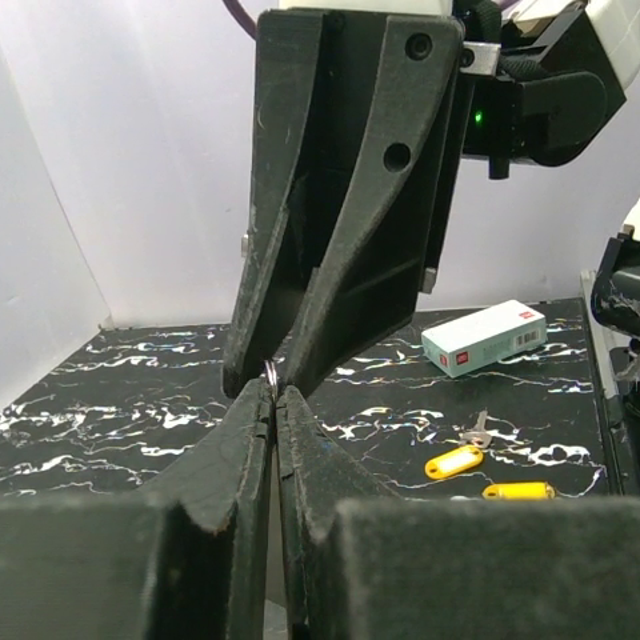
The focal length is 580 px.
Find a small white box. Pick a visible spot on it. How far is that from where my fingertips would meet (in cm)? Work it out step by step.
Where the fingertips would meet: pixel (273, 394), depth ≈ 14.9 cm
Small white box: pixel (484, 338), depth ≈ 57.6 cm
Ahead = object depth − fingertip depth = 57.6 − 14.9 = 42.7 cm
Right of the fingertips ≈ 20.4 cm
Down from the fingertips ≈ -0.5 cm
Distance = √(ahead² + right² + down²) = √(42.7² + 20.4² + (-0.5)²) = 47.3 cm
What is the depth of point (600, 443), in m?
0.451
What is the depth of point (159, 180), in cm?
83.3
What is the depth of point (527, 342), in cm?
58.9
